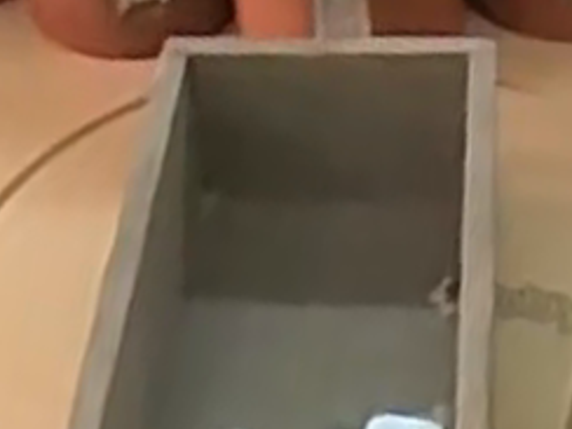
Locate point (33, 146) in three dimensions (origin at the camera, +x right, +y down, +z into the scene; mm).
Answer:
(-84, -23, 619)

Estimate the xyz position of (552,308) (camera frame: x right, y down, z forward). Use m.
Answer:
(0.078, 0.027, 0.550)

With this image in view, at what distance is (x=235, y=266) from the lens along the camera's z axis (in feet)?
1.862

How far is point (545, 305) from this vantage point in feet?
1.808

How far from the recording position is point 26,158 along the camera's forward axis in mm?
616

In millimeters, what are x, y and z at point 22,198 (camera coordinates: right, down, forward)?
(-85, -5, 600)

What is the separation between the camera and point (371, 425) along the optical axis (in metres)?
0.505

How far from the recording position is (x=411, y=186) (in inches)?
22.92

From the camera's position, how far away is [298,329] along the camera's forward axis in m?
0.550

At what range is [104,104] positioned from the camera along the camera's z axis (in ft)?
2.090

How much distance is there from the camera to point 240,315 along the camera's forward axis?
21.88 inches

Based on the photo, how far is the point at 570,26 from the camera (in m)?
0.645
